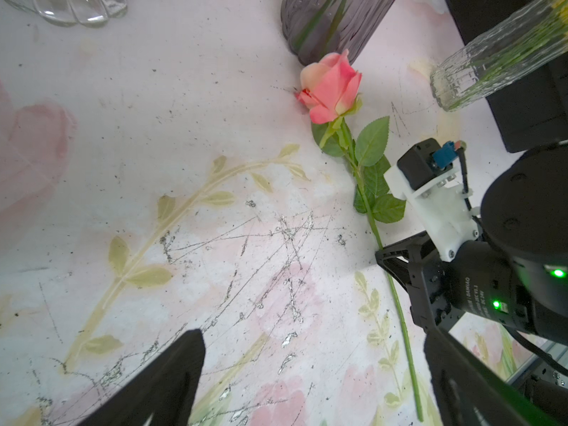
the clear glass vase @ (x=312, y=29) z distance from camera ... 0.24 meters
